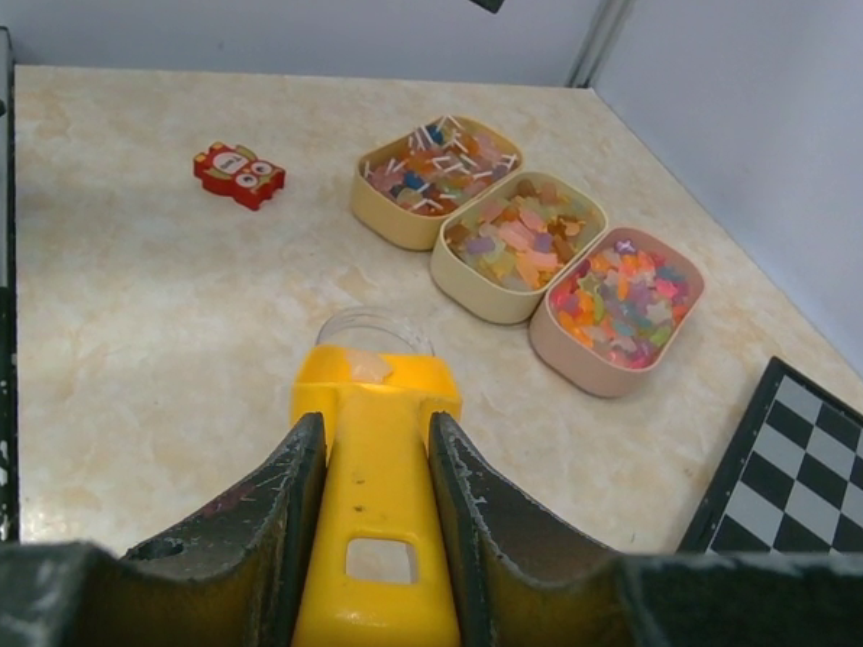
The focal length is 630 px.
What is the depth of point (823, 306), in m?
0.648
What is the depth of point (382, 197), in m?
0.525
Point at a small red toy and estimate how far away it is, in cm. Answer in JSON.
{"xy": [242, 177], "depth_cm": 53.8}
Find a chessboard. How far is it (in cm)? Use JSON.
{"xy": [821, 488], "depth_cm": 46.2}
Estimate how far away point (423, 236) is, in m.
0.535
